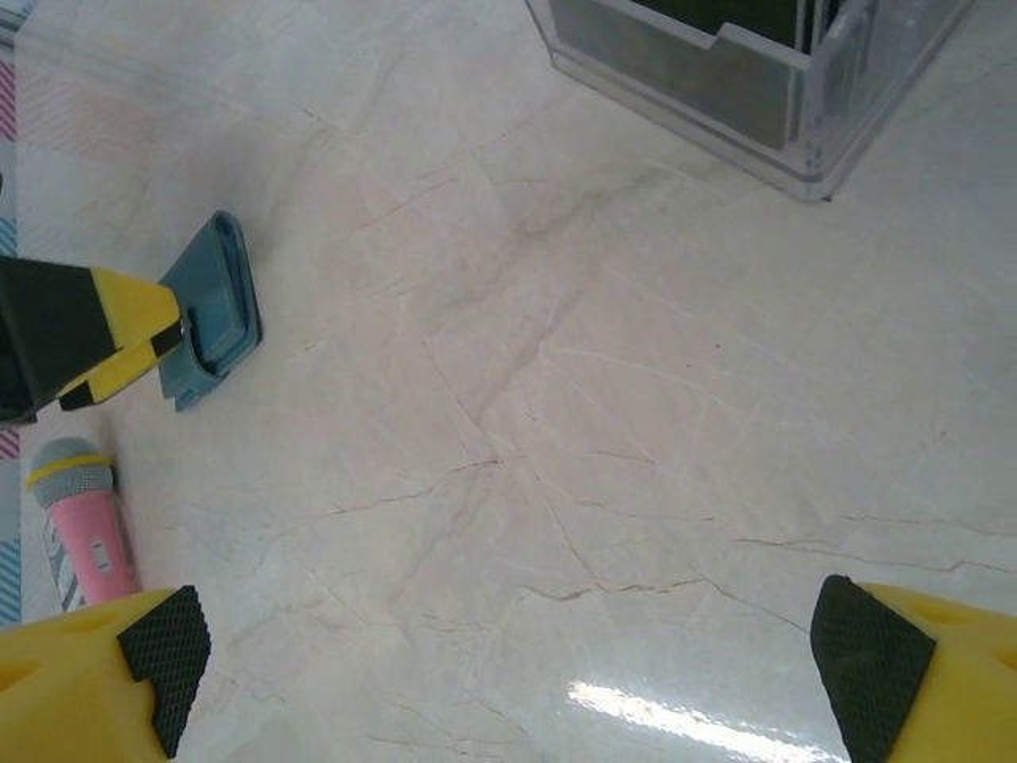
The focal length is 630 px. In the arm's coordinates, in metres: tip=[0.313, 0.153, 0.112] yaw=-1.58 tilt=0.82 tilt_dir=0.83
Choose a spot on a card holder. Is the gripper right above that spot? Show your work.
Card holder: at (215, 310)
Where the gripper would land: (741, 523)
Offset right in the picture: about -0.266 m
Offset up in the picture: about 0.087 m
Picture right, in the arm's axes = (cos(yaw), sin(yaw)) = (cos(-1.58), sin(-1.58)) = (-0.009, -1.000)
Picture up, in the arm's axes = (-sin(yaw), cos(yaw)) = (1.000, -0.009)
Move = offset right * picture right + offset up * picture up = -0.266 * (-0.009, -1.000) + 0.087 * (1.000, -0.009) = (0.089, 0.265) m
Goal = tip + move = (0.313, 0.153) + (0.089, 0.265) = (0.402, 0.418) m
Distance to move = sqrt(0.089^2 + 0.265^2) = 0.280 m
Lined up (within 0.02 m)? 0.280 >= 0.02, so no
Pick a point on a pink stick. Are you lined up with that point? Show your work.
Pink stick: at (80, 533)
Where the gripper would land: (741, 523)
Offset right in the picture: about -0.436 m
Offset up in the picture: about -0.048 m
Picture right, in the arm's axes = (cos(yaw), sin(yaw)) = (cos(-1.58), sin(-1.58)) = (-0.009, -1.000)
Picture up, in the arm's axes = (-sin(yaw), cos(yaw)) = (1.000, -0.009)
Move = offset right * picture right + offset up * picture up = -0.436 * (-0.009, -1.000) + (-0.048) * (1.000, -0.009) = (-0.044, 0.436) m
Goal = tip + move = (0.313, 0.153) + (-0.044, 0.436) = (0.269, 0.589) m
Distance to move = sqrt((-0.044)^2 + 0.436^2) = 0.438 m
Lined up (within 0.02 m)? 0.438 >= 0.02, so no
